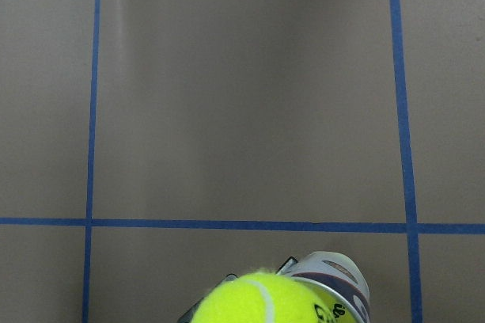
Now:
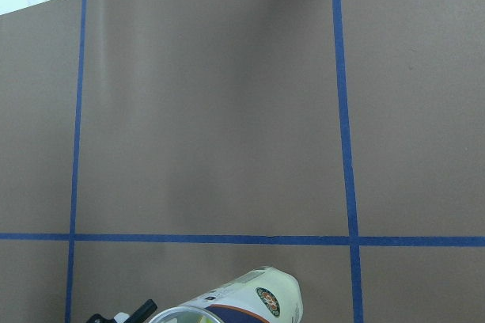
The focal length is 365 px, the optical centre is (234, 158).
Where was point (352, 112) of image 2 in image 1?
[411, 88]
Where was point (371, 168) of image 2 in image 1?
[432, 149]
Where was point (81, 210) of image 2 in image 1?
[100, 193]
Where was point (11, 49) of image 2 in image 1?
[16, 16]
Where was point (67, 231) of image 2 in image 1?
[83, 216]
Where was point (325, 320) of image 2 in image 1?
[379, 313]
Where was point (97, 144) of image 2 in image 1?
[117, 121]
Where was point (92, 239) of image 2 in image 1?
[112, 224]
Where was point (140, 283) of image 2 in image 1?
[167, 272]
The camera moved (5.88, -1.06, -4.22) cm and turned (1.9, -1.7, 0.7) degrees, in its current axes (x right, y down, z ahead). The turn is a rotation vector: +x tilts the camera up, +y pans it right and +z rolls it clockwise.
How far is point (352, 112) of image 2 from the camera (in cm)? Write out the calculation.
Match in image 1: (411, 88)
Lens distortion: small
Without the rotation = (411, 88) rotated by (-1.9, 1.7, -0.7) degrees = (423, 97)
Shift in x = 423 − 352 = 71 px
Pixels from centre = 423 − 234 = 189 px
Depth = (focal length × move right − pixels from centre × move ahead) ÷ shift = (365 × 5.88 − 189 × (-4.22)) ÷ 71 = (2146.2 − (-797.58)) ÷ 71 = 2943.78 ÷ 71 = 41.5 cm
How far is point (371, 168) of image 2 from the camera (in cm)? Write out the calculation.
Match in image 1: (432, 149)
Lens distortion: small
Without the rotation = (432, 149) rotated by (-1.9, 1.7, -0.7) degrees = (446, 159)
Shift in x = 446 − 371 = 75 px
Pixels from centre = 446 − 234 = 212 px
Depth = (focal length × move right − pixels from centre × move ahead) ÷ shift = (365 × 5.88 − 212 × (-4.22)) ÷ 75 = (2146.2 − (-894.64)) ÷ 75 = 3040.84 ÷ 75 = 40.5 cm
